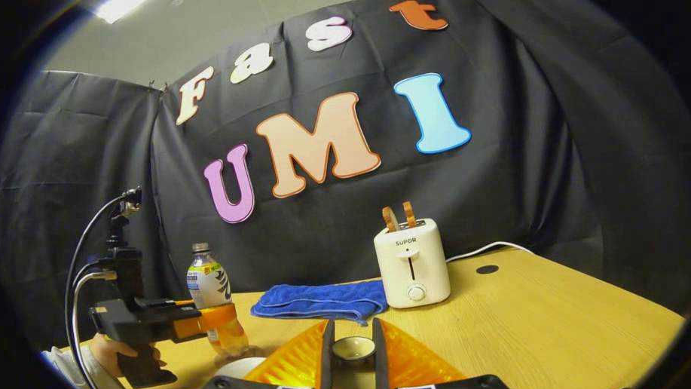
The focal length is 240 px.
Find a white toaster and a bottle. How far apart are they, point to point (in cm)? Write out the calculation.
White toaster: at (408, 246), depth ≈ 41.3 cm
Bottle: at (207, 280), depth ≈ 28.0 cm
Offset across the image ≈ 30.0 cm
Depth offset = 41.3 − 28.0 = 13.3 cm
Straight-line distance = √(offset across the image² + depth offset²) = √(30.0² + 13.3²) = 32.8 cm
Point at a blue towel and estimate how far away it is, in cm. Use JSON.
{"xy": [355, 300], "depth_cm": 47.3}
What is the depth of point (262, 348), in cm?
36.0
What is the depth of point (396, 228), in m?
0.520
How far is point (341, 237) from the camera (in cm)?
77.9
